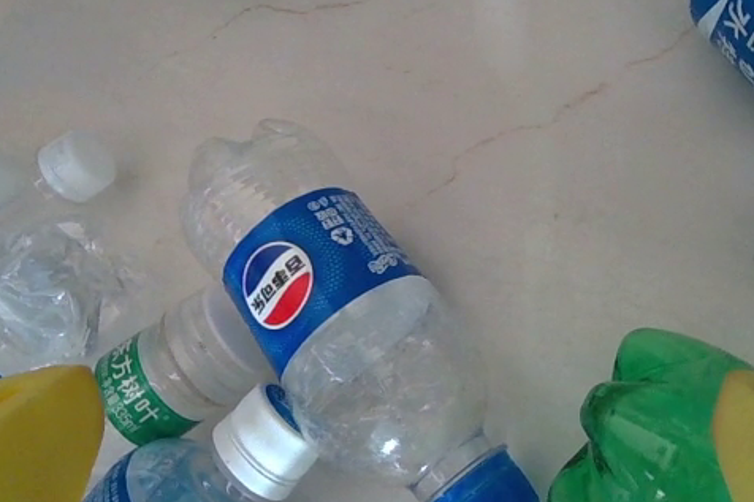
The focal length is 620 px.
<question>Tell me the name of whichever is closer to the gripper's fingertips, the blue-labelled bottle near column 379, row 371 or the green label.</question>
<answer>the blue-labelled bottle</answer>
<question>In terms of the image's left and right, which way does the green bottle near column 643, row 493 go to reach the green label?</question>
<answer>left</answer>
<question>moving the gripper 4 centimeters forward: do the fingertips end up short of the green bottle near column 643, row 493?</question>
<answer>no</answer>
